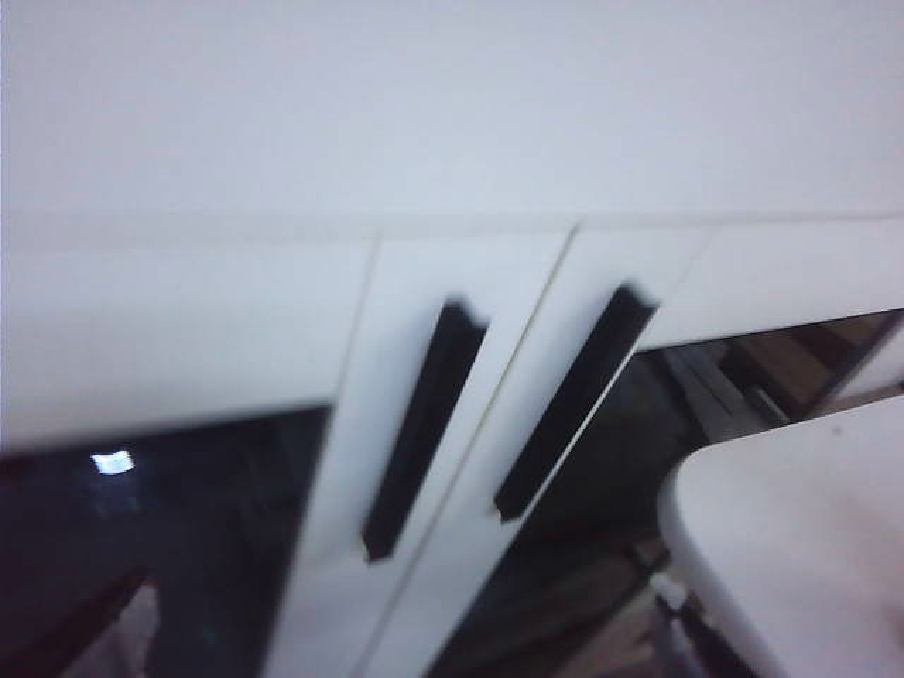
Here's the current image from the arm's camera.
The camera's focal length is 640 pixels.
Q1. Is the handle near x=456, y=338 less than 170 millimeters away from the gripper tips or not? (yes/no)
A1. Yes

